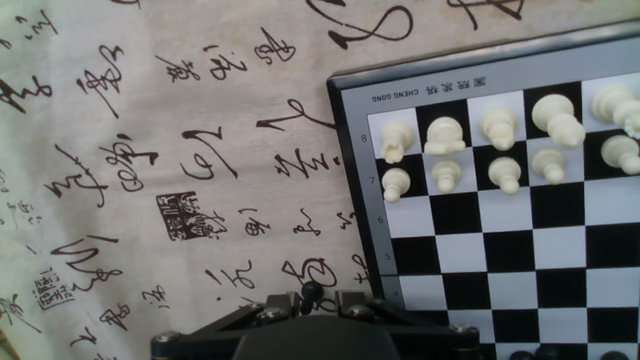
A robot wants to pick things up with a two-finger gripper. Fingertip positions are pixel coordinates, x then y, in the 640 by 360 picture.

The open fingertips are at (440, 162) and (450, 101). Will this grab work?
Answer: Yes

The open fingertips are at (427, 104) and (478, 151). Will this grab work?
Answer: No

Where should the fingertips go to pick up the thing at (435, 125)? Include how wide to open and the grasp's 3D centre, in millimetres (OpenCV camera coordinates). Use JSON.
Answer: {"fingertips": [[444, 162], [447, 99]], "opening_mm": 29, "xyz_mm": [54, -19, 200]}

